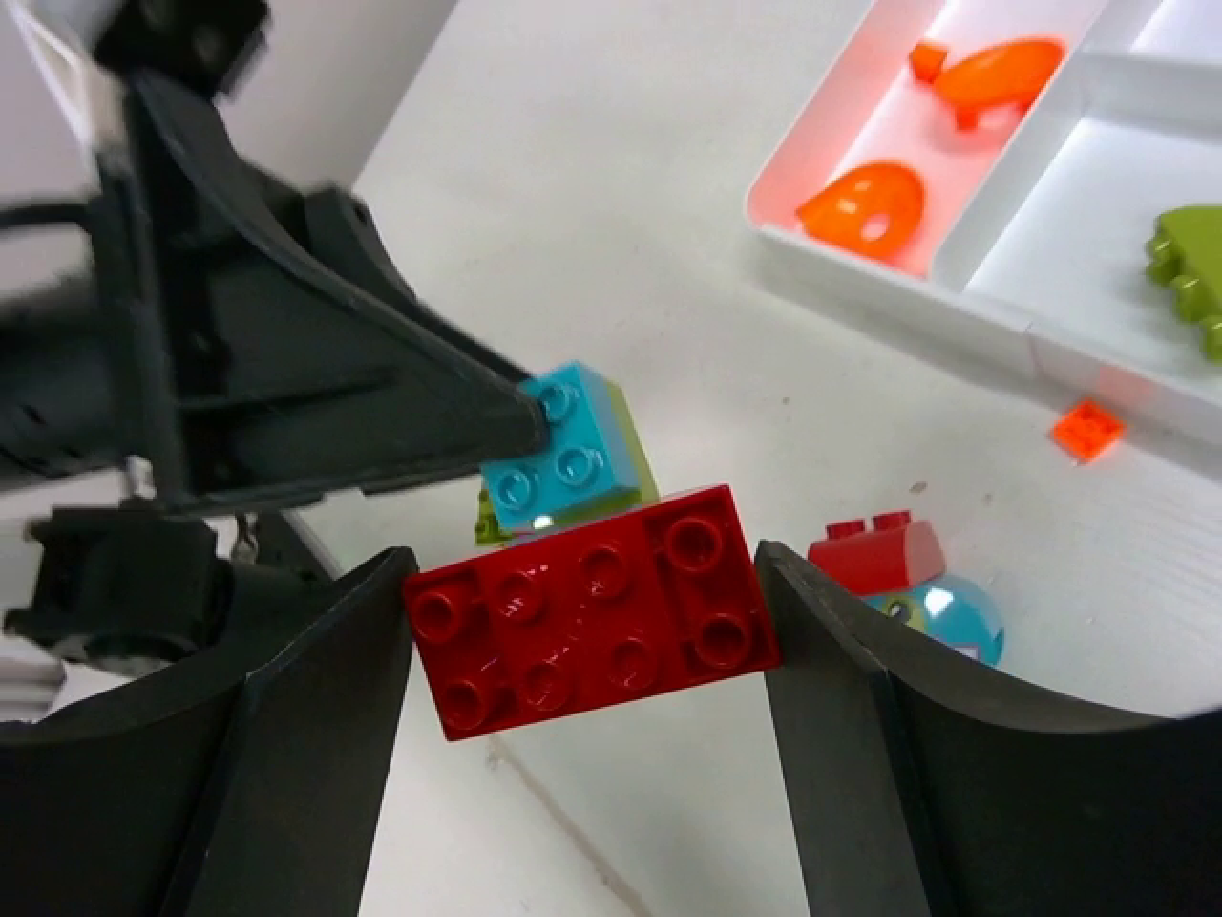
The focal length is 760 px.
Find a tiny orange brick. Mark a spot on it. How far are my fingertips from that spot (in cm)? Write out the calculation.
Where the fingertips would meet: at (588, 561), depth ≈ 14.9 cm
Tiny orange brick: at (1089, 428), depth ≈ 25.6 cm
Forward = object depth - fingertip depth = 25.6 - 14.9 = 10.7 cm
Right of the fingertips ≈ 16.8 cm
Down from the fingertips ≈ -3.1 cm
Straight-line distance = sqrt(forward^2 + right^2 + down^2) = sqrt(10.7^2 + 16.8^2 + (-3.1)^2) = 20.2 cm
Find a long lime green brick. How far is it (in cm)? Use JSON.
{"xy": [1186, 247], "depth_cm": 22.5}
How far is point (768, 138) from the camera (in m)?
0.38
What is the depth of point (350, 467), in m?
0.17
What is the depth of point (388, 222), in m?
0.57
